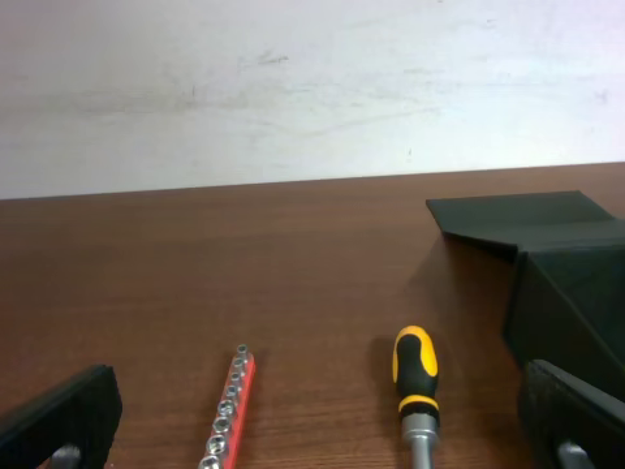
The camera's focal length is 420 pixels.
Question: In this image, which is closer: point (285, 244) or point (521, 344)?
Answer: Point (521, 344).

Question: Give the depth of point (257, 253) relative to the camera.
Answer: ~0.462 meters.

Question: What's the distance to point (267, 168) from the camera position?
Answer: ~0.611 meters.

Question: Give me the range from the camera to point (156, 378).
Answer: ~0.317 meters.

Question: Judging from the image, how far is point (156, 378) from point (267, 168)?
Answer: ~0.361 meters.

Question: What depth does the camera see point (416, 163) at?
Answer: ~0.617 meters.

